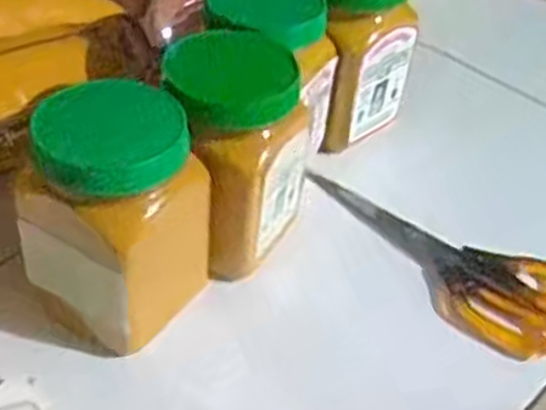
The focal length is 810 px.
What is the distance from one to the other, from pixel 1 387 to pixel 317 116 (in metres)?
0.236

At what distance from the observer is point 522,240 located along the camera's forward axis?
1.973ft

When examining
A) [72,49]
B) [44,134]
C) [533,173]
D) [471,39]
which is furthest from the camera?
[471,39]

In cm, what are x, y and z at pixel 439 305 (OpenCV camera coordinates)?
(8.5, 5.2, 41.6)

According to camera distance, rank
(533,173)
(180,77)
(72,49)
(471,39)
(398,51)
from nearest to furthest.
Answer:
1. (180,77)
2. (72,49)
3. (398,51)
4. (533,173)
5. (471,39)

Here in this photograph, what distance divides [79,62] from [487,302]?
0.253 m

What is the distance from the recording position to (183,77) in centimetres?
37.0

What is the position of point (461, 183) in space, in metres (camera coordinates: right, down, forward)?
(0.146, -0.017, 0.630)

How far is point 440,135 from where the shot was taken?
63.4 cm

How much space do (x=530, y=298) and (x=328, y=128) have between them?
0.511ft

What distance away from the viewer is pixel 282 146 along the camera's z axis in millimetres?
401

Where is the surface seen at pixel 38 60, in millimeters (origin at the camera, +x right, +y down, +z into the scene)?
(-122, -75, 425)

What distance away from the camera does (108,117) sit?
0.336m

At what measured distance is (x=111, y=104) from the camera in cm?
33.7

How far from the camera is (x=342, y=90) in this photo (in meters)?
0.472

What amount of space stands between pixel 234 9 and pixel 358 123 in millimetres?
115

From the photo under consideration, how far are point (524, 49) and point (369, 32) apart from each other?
11.84 inches

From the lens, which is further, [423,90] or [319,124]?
[423,90]

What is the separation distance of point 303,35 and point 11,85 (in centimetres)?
15.3

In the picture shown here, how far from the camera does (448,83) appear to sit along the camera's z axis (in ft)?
2.053

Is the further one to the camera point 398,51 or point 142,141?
point 398,51

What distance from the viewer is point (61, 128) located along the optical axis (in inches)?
12.89
